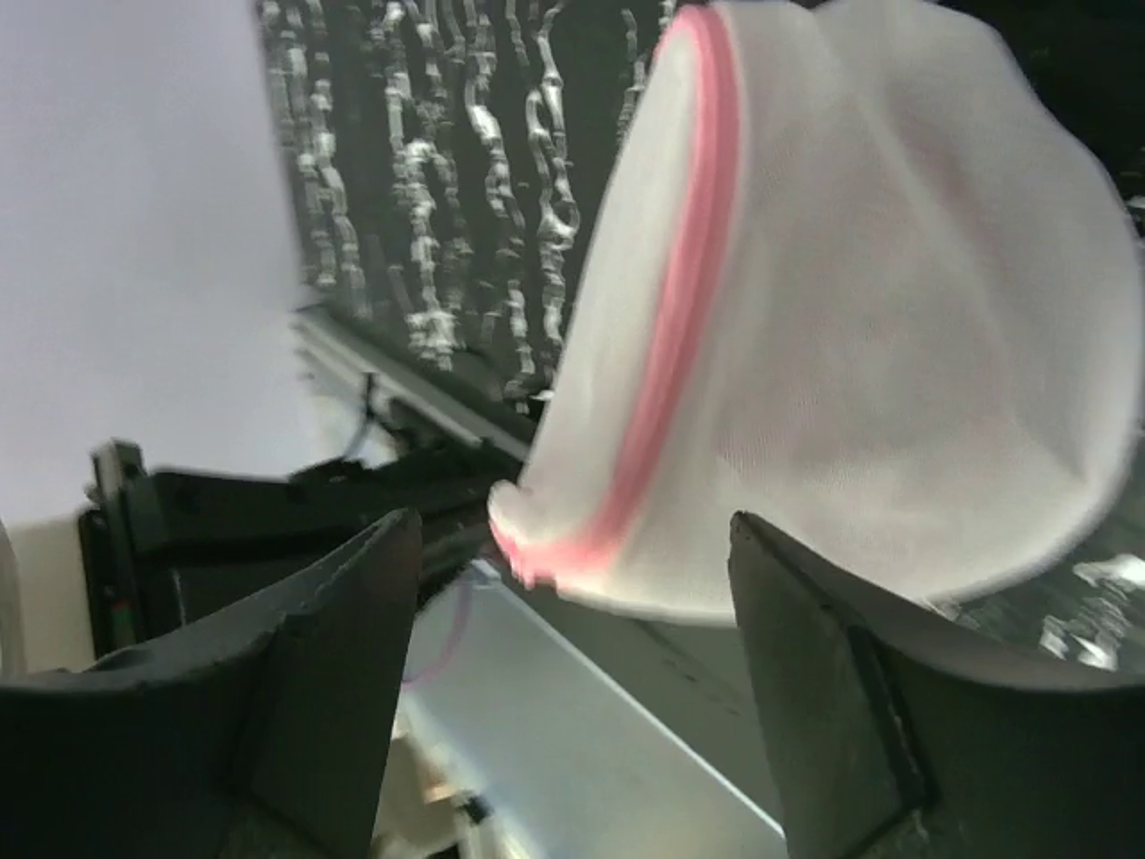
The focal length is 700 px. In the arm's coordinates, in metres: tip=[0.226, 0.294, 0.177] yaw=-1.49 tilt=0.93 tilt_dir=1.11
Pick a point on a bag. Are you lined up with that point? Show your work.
Bag: pixel (856, 330)
Where the gripper would land, going straight down: (780, 428)
Gap right in the picture: about 0.000 m
Gap up in the picture: about 0.021 m
Picture right, in the arm's axes = (cos(yaw), sin(yaw)) = (cos(-1.49), sin(-1.49)) = (0.081, -0.997)
Picture up, in the arm's axes = (-sin(yaw), cos(yaw)) = (0.997, 0.081)
Move = gap right * picture right + gap up * picture up = 0.000 * (0.081, -0.997) + 0.021 * (0.997, 0.081) = (0.021, 0.002) m
Goal = tip + move = (0.226, 0.294) + (0.021, 0.002) = (0.247, 0.296) m
Distance to move = sqrt(0.021^2 + 0.002^2) = 0.021 m
Lined up (within 0.02 m)? 0.021 >= 0.02, so no
